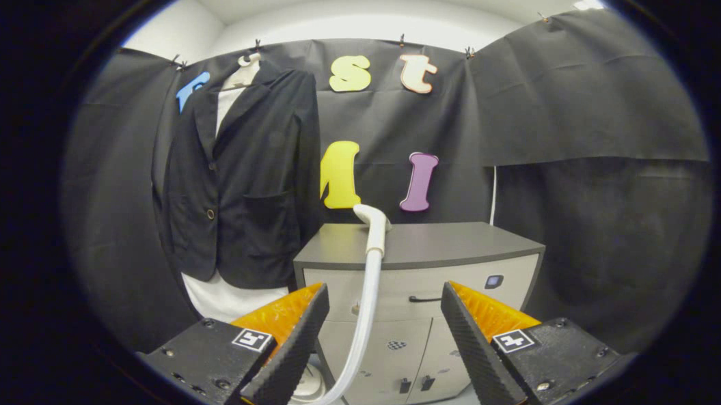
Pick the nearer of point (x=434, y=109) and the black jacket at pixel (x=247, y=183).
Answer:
the black jacket at pixel (x=247, y=183)
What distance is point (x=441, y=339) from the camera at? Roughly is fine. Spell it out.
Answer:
thirty-eight centimetres
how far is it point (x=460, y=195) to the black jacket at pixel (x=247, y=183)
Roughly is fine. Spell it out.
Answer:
eighty-five centimetres
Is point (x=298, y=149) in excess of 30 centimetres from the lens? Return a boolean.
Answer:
true
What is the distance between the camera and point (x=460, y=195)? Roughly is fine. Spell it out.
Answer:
ninety-two centimetres
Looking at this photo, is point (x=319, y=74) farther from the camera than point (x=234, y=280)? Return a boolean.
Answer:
true
